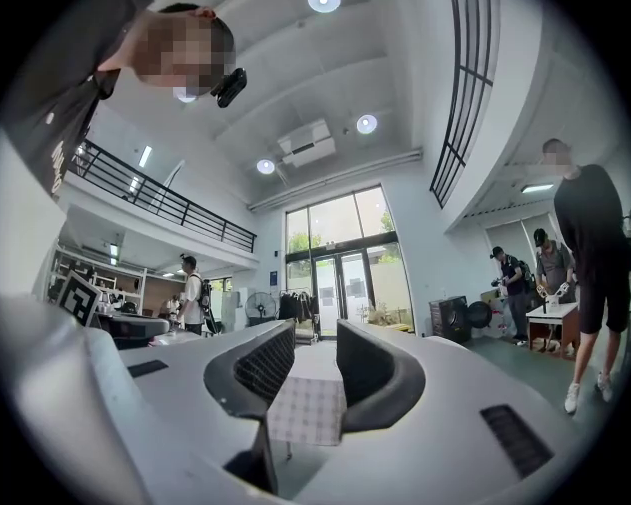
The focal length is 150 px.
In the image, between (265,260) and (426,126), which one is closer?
(426,126)

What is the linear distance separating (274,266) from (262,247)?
0.894 meters

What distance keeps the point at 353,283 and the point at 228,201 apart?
14.830ft

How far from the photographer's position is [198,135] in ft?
10.090

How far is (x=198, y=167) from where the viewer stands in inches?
129.88

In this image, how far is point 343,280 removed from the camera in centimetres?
394.4

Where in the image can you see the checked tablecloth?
(307, 408)

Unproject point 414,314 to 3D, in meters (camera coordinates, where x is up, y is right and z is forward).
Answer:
(-1.393, 2.195, 2.885)

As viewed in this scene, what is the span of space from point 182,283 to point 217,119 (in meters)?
7.242

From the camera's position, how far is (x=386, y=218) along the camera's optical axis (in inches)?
153.23

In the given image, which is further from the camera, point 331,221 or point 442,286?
point 331,221

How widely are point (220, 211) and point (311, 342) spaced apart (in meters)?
4.454

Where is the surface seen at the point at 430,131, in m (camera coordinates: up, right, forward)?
(2.742, 2.640, 2.348)

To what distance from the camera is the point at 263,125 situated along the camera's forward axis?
334.0 centimetres

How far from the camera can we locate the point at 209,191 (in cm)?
367.3

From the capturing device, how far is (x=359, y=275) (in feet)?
12.488

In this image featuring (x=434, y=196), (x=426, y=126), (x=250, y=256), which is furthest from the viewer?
(x=250, y=256)

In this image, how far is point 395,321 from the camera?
2930mm
